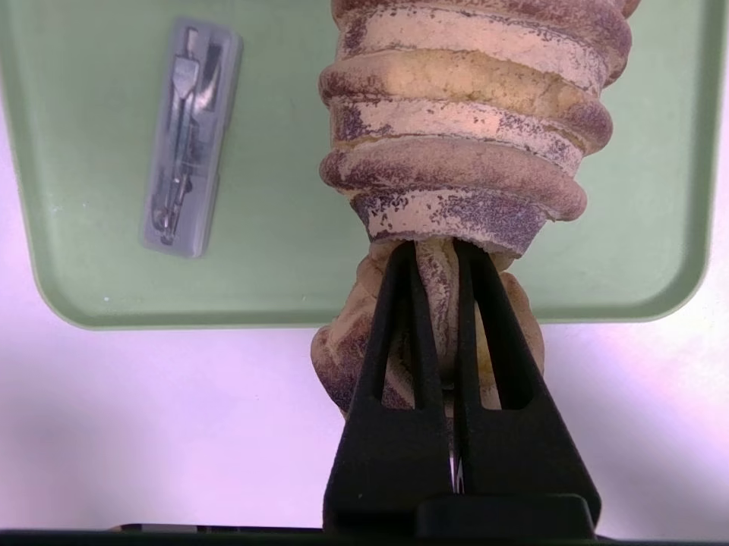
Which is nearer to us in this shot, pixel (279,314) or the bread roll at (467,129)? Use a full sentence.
Comparing pixel (279,314) with the bread roll at (467,129), the nearer to the camera is the bread roll at (467,129).

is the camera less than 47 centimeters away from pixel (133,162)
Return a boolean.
True

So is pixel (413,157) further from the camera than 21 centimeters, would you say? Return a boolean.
False

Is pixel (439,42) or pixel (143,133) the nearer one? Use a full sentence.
Of pixel (143,133) and pixel (439,42), the one nearer the lens is pixel (439,42).

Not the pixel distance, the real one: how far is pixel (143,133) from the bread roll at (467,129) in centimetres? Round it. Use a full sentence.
As the crow flies, pixel (143,133) to the bread roll at (467,129) is 25 centimeters.

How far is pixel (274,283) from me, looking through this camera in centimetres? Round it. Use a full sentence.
From the viewpoint of this photo, pixel (274,283) is 29 centimeters away.

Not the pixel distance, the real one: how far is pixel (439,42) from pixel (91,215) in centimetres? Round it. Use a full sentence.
Measured point to point, pixel (439,42) and pixel (91,215) are 28 centimeters apart.

